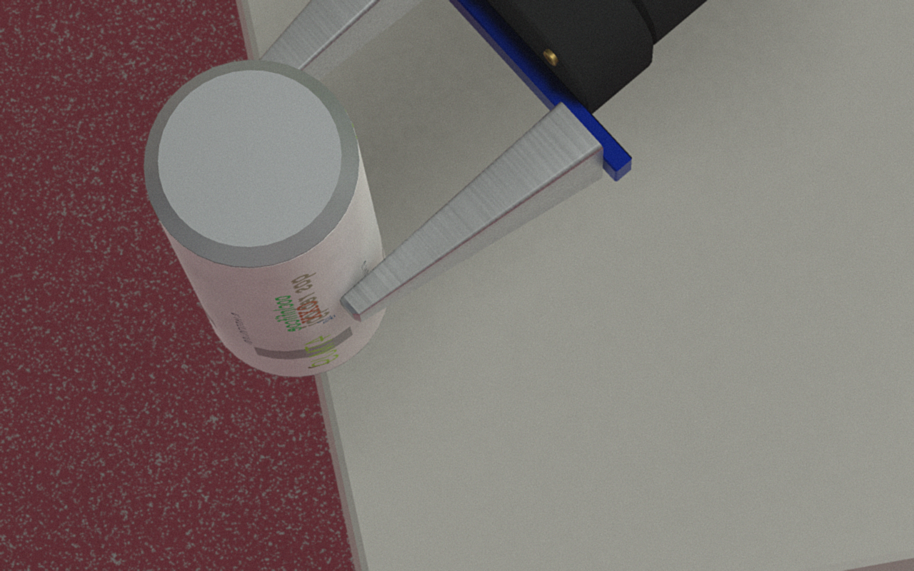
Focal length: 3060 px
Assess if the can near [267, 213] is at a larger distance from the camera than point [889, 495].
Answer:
No
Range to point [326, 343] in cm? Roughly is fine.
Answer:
I'd estimate 84 centimeters.
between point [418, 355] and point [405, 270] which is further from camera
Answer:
I'd go with point [418, 355].
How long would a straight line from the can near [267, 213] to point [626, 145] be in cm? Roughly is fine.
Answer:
The distance is about 32 centimeters.
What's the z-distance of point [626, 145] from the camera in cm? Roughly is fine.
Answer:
Close to 105 centimeters.
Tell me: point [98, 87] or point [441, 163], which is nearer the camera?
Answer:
It looks like point [441, 163] is nearer.
